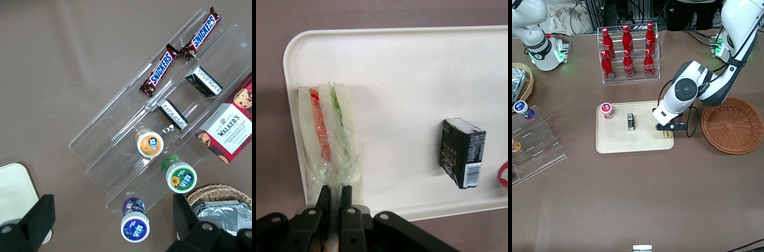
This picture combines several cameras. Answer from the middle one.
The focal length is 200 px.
distance from the dark box at column 463, row 152 to the sandwich at column 329, row 137 (m)?

0.157 m.

I need the length of the dark box at column 463, row 152. (Unit: m)

0.080 m.

Not the length, the width: how wide is the dark box at column 463, row 152 (m)?

0.054 m.

From where this photo was taken, how far away is the sandwich at column 329, row 137 (m)?

0.189 m.

